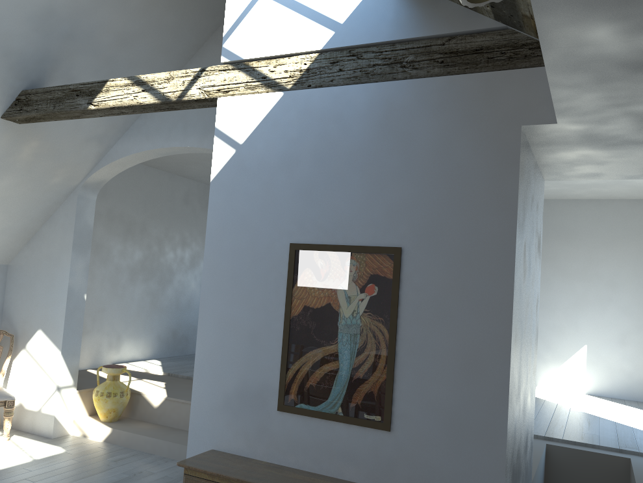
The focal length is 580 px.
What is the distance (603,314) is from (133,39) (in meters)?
7.41

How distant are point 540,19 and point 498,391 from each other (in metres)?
1.90

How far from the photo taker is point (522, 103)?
3136mm

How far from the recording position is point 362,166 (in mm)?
3507

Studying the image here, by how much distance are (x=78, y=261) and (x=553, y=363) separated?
6.91 meters

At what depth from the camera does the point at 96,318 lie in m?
7.92

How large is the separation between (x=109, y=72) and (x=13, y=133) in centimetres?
104

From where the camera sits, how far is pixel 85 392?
21.4ft

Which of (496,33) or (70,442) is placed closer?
(496,33)

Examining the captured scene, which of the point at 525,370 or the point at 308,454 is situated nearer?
the point at 308,454

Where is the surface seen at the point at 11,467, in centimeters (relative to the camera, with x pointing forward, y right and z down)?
(517, -279, 204)

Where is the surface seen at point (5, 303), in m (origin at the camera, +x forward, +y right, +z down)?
(6.66, -3.67, 0.72)

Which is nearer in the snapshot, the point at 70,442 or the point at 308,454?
the point at 308,454

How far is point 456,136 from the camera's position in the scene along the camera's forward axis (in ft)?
10.7

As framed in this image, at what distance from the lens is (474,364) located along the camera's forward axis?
3.11 meters

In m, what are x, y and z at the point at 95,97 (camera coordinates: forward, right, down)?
(4.58, -1.80, -1.15)

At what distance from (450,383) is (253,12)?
275cm

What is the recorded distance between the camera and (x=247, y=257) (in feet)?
12.4

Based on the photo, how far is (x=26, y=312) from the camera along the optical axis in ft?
21.3

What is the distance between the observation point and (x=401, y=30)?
349 cm

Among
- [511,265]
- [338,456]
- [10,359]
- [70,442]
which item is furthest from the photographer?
[10,359]

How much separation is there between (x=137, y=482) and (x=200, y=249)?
5.32m

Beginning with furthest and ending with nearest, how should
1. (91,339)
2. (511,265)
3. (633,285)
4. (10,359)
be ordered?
(633,285) → (91,339) → (10,359) → (511,265)
